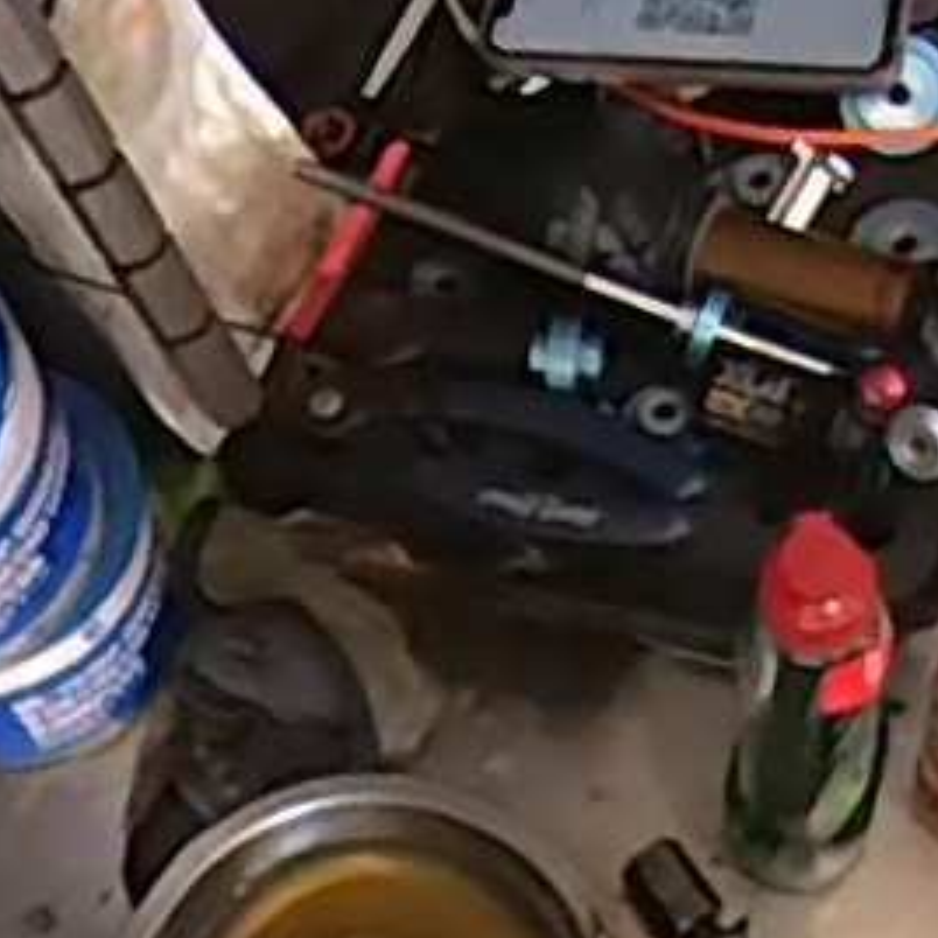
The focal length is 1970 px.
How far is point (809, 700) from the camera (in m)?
0.537
